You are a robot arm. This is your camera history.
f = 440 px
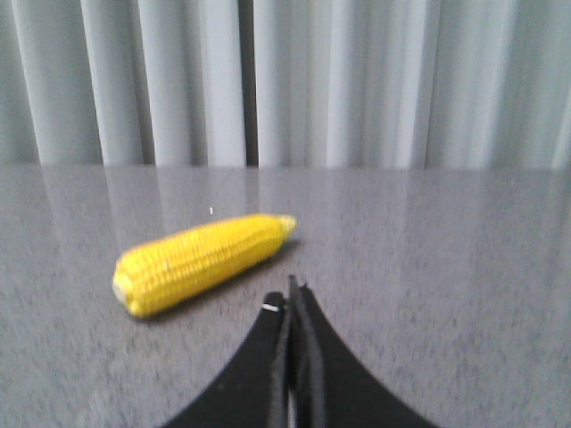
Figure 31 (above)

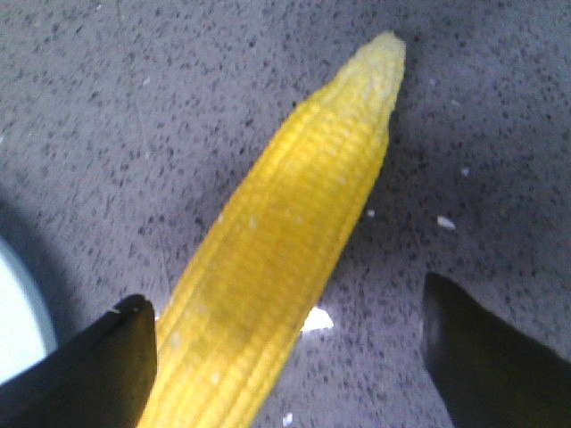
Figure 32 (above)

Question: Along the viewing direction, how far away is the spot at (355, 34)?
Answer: ~188 mm.

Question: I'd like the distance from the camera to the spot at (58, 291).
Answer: ~206 mm.

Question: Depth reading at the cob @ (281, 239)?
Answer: ~151 mm.

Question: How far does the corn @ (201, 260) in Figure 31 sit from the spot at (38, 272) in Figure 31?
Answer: ~167 mm.

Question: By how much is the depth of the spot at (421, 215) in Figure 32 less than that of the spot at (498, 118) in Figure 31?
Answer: 486 mm.

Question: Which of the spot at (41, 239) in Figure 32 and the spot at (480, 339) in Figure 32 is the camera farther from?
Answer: The spot at (41, 239) in Figure 32.

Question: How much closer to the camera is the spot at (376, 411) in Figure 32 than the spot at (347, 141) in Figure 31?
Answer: 511 mm.

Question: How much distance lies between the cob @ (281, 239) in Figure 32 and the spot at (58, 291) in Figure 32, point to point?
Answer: ~121 mm.

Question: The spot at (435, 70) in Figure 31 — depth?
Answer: ~668 mm.

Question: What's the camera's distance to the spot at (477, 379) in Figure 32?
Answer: ~89 mm.

